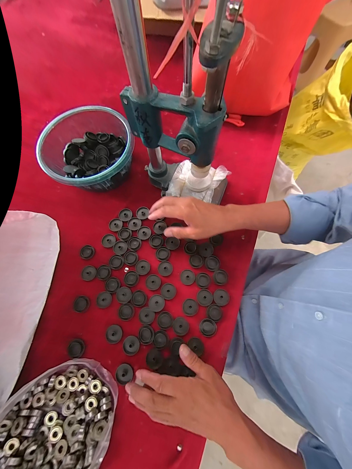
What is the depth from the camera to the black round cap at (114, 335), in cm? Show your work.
Opposite edges: (114, 324), (114, 344)
Actual size across the view ≈ 3.9 cm
Size in pixels = 344 − 324 = 20 px
Focal length ≈ 160 px
Depth = focal length × actual size ÷ size in pixels = 160 × 3.9 ÷ 20 = 31.2 cm
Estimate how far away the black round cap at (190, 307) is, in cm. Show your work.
Opposite edges: (190, 298), (190, 316)
Actual size across the view ≈ 3.7 cm
Size in pixels = 316 − 298 = 18 px
Depth = focal length × actual size ÷ size in pixels = 160 × 3.7 ÷ 18 = 32.9 cm
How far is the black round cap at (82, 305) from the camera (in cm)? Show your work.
Opposite edges: (81, 295), (81, 312)
Actual size across the view ≈ 3.6 cm
Size in pixels = 312 − 295 = 17 px
Depth = focal length × actual size ÷ size in pixels = 160 × 3.6 ÷ 17 = 33.9 cm
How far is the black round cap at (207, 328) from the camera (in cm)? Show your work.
Opposite edges: (208, 318), (208, 337)
Actual size across the view ≈ 3.7 cm
Size in pixels = 337 − 318 = 19 px
Depth = focal length × actual size ÷ size in pixels = 160 × 3.7 ÷ 19 = 31.2 cm
